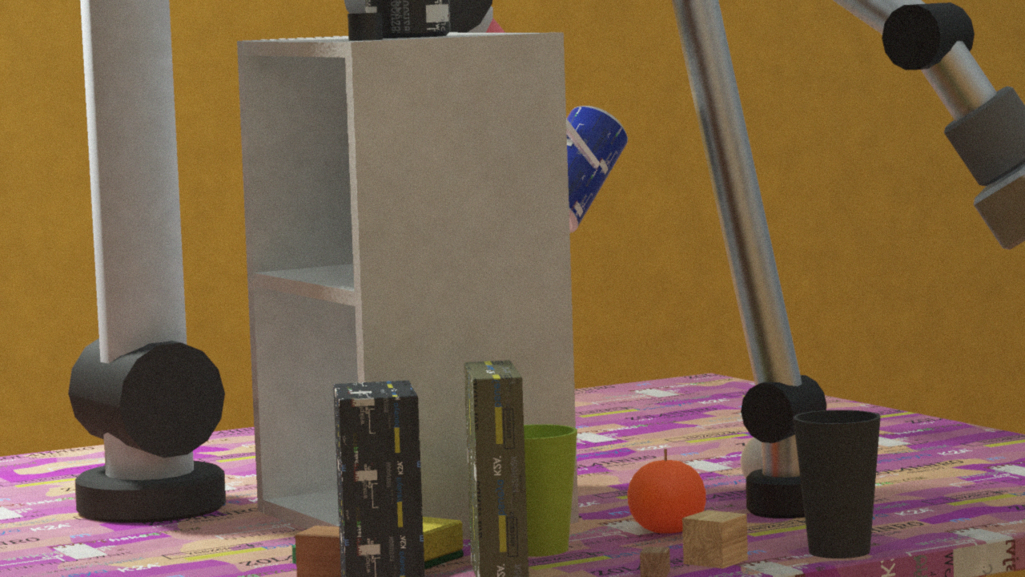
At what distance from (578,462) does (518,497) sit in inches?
22.59

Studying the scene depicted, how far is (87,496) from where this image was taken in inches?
99.95

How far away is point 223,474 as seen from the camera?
2.577 meters

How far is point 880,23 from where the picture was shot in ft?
7.479

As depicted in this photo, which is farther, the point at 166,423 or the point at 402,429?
the point at 166,423

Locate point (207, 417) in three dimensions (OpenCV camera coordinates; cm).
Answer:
(-28.0, 11.8, 254.8)

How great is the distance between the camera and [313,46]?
2374 millimetres

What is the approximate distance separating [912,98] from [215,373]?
144.56 inches

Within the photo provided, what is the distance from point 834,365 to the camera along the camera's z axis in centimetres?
594.7

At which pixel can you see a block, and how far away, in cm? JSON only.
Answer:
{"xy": [654, 562], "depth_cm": 222.1}

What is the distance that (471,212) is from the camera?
237.9 centimetres

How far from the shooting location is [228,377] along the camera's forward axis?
16.985 feet

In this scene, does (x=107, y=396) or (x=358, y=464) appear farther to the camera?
(x=107, y=396)

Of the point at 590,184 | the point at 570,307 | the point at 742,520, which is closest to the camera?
the point at 742,520

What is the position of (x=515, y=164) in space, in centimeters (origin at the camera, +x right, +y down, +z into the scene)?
(0.2, -10.7, 239.6)

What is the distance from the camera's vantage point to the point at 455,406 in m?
2.386

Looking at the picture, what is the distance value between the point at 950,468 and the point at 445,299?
1.898 feet

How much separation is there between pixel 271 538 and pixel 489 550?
1.014 ft

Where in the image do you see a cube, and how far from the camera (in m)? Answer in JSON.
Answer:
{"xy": [715, 538], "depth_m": 2.249}
